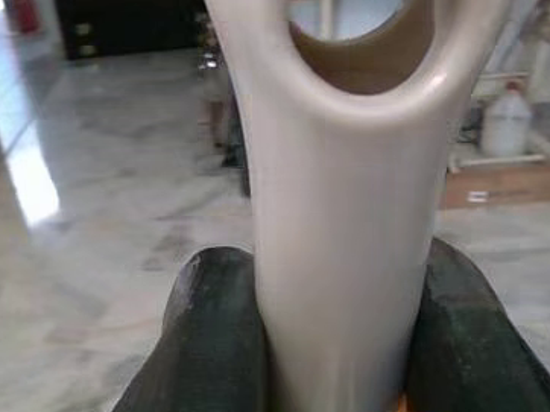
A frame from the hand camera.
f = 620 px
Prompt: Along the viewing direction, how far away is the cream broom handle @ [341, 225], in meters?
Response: 0.064 meters

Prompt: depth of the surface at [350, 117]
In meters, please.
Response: 0.059 meters

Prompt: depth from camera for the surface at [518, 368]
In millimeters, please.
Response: 68 millimeters

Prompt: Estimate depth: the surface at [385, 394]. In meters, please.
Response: 0.079 meters

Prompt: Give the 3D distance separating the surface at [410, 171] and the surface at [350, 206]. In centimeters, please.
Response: 0.7 centimeters

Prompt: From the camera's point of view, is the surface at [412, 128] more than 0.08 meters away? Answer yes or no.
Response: No

